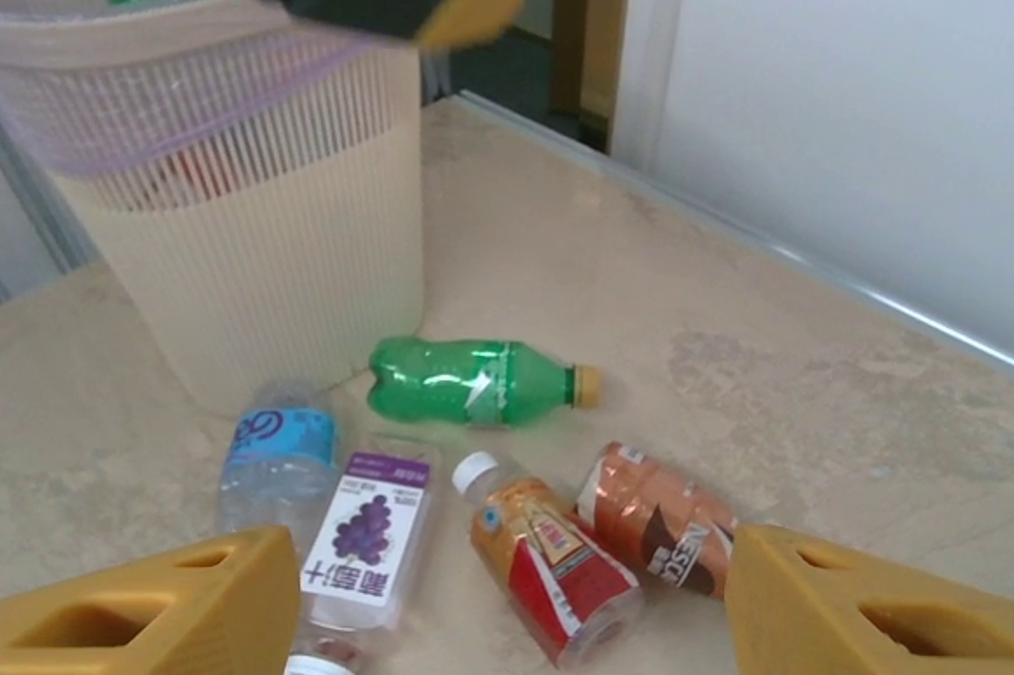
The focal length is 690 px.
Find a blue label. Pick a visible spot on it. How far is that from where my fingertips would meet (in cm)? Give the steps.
Where the fingertips would meet: pixel (514, 557), depth: about 9.4 cm
Blue label: pixel (290, 431), depth: about 43.8 cm
Ahead = object depth - fingertip depth = 43.8 - 9.4 = 34.4 cm
Right of the fingertips: about -14.0 cm
Down from the fingertips: about 4.4 cm
Straight-line distance = sqrt(ahead^2 + right^2 + down^2) = sqrt(34.4^2 + (-14.0)^2 + 4.4^2) = 37.4 cm
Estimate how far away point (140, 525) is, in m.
0.446
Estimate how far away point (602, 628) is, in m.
0.354
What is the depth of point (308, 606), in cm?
37.4
